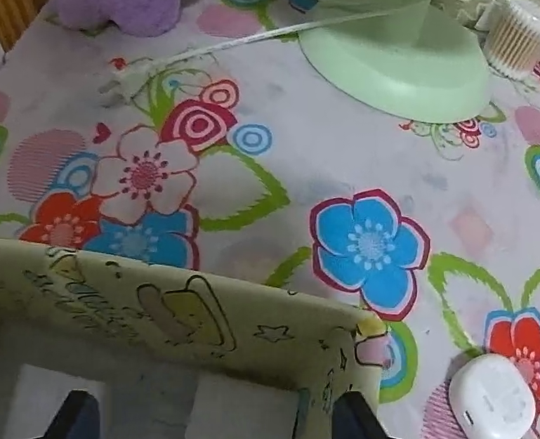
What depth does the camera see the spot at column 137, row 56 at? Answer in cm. About 33.2 centimetres.
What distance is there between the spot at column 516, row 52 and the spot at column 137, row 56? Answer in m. Approximately 0.341 metres.
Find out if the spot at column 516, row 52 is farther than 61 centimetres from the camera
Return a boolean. False
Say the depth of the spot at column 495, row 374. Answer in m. It's roughly 0.198 metres from the lens.
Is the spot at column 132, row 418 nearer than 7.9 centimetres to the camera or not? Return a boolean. False
